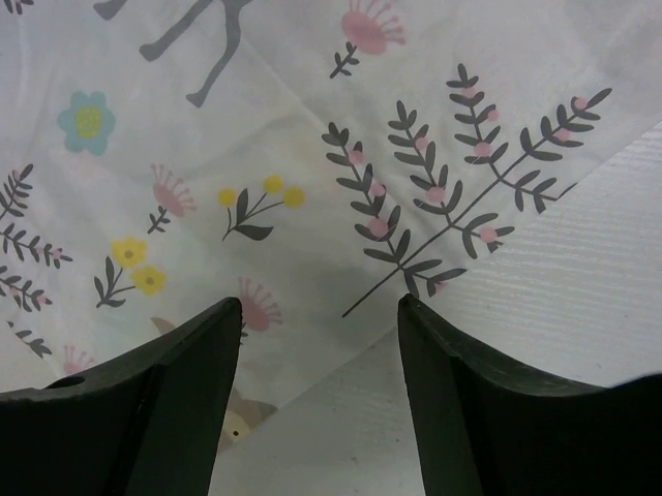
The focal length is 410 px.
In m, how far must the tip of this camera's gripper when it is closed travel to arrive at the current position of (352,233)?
0.029

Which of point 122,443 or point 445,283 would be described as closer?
point 122,443

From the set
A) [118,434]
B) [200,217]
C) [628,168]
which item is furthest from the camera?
[200,217]

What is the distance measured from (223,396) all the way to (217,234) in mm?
67

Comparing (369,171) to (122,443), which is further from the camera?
(369,171)

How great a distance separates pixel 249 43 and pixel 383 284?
0.102 m

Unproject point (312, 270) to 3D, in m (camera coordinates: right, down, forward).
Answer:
(-0.008, 0.007, 0.159)

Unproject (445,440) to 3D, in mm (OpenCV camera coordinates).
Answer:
(23, 39, 83)

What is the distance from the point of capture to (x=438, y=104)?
0.141m

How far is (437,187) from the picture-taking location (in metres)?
0.146

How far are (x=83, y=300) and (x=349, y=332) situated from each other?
12.1 cm

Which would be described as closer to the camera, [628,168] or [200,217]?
[628,168]

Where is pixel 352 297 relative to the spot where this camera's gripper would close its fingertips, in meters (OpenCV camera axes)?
(0.013, -0.001, 0.009)

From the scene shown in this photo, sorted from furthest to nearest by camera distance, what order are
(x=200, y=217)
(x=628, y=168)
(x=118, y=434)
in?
1. (x=200, y=217)
2. (x=628, y=168)
3. (x=118, y=434)

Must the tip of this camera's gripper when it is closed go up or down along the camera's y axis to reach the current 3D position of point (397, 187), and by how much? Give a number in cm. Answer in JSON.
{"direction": "up", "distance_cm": 4.2}

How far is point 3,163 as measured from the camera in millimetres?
177

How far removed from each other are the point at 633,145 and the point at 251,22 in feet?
0.453

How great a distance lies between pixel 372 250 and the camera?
0.154m

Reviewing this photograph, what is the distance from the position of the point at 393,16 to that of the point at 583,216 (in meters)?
0.095

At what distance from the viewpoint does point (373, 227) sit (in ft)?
0.500

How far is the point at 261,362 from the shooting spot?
0.560ft

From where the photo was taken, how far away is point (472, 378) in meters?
0.074

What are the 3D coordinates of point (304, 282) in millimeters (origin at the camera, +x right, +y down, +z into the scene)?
(-11, 12, 161)

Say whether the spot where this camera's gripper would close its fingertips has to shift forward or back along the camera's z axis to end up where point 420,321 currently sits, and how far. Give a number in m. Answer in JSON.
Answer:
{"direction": "back", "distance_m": 0.038}

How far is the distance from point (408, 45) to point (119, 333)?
167 millimetres

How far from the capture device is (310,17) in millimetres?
144

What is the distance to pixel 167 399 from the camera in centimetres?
8.1
